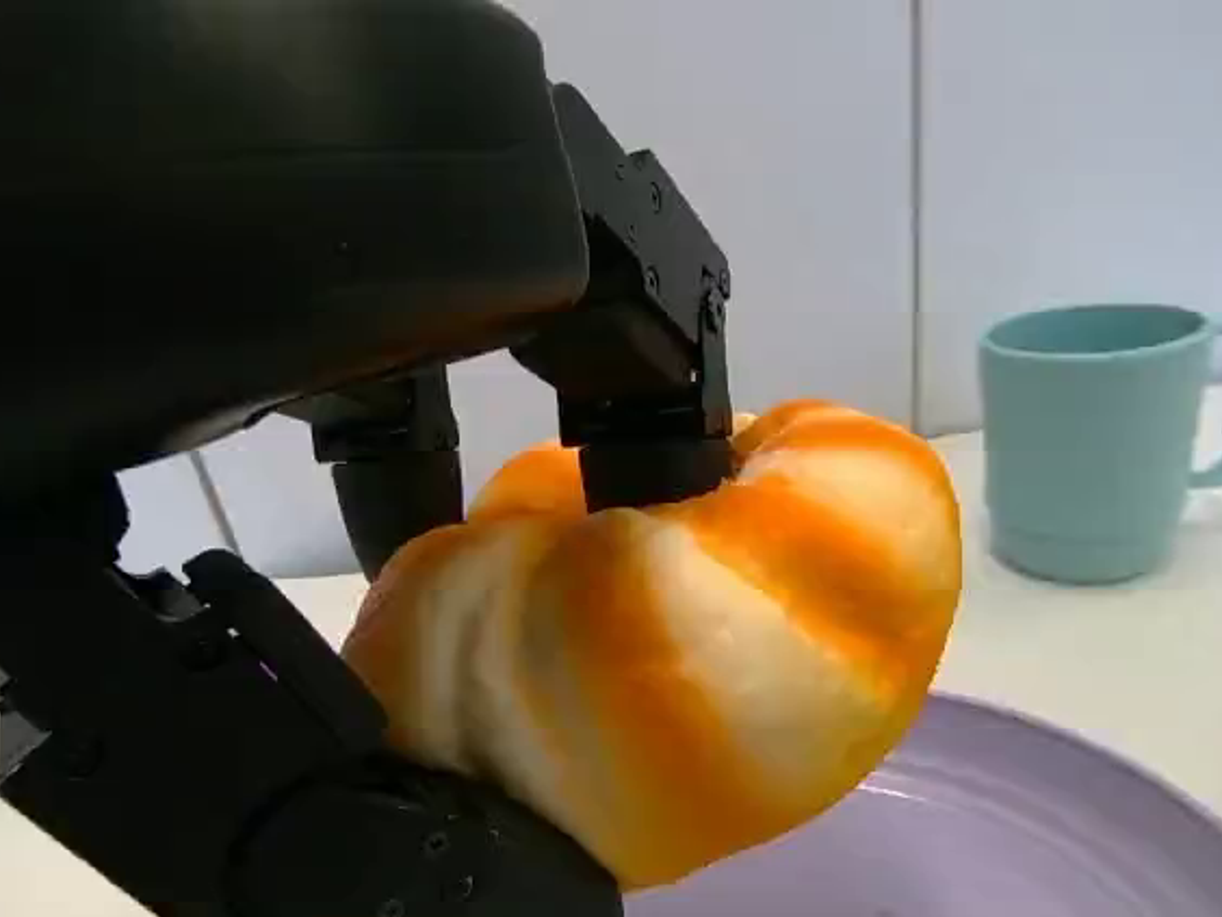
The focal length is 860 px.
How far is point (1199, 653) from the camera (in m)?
0.303
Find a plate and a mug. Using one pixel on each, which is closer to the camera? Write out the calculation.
Plate: at (978, 909), depth ≈ 21.7 cm
Mug: at (1097, 436), depth ≈ 32.0 cm
Comparison: 21.7 < 32.0
Closer: plate
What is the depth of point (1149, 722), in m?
0.276
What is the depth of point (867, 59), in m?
0.405
